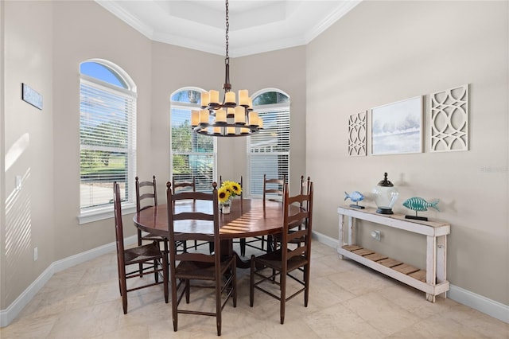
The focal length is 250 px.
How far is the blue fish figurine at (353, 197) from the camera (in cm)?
328.1
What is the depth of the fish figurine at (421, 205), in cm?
250.6
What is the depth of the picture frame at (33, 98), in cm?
245.7
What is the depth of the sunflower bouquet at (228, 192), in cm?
263.5
